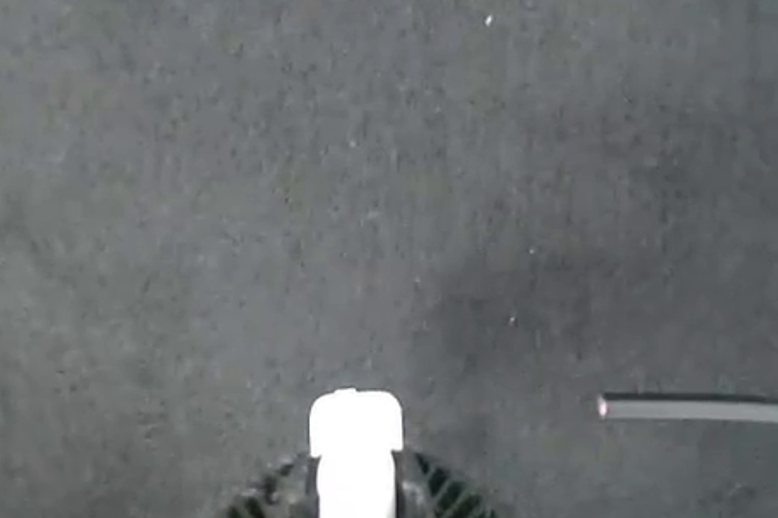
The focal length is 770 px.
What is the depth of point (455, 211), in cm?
15.5
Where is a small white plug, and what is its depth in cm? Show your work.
Position in the image: (356, 448)
Opposite edges: (317, 488), (392, 488)
Size in the image = 392 − 317 = 75 px
True size ≈ 1.2 cm
Depth = focal length × true size / size in the image = 770 × 1.2 / 75 = 12.3 cm
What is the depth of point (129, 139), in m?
0.15
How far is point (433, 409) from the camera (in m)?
0.16
